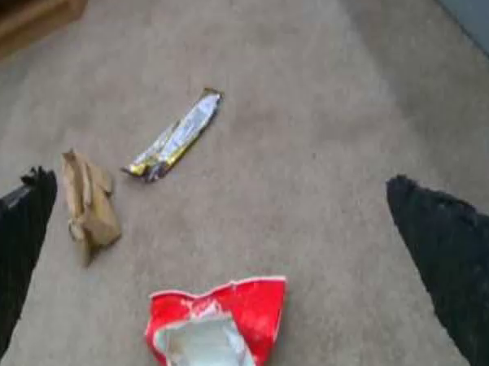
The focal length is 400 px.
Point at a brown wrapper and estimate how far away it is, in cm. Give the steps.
Pixel: (89, 206)
Opposite edges: (80, 153), (99, 250)
Size in pixels = √((99 - 80)² + (250 - 153)²) = 99 px
Real size ≈ 15.3 cm
Distance = focal length × real size / size in pixels = 400 × 15.3 / 99 = 61.8 cm
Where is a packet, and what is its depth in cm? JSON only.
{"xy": [218, 337], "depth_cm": 38.8}
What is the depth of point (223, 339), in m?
0.39
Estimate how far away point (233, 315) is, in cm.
41.3
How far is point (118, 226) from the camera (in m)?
0.61
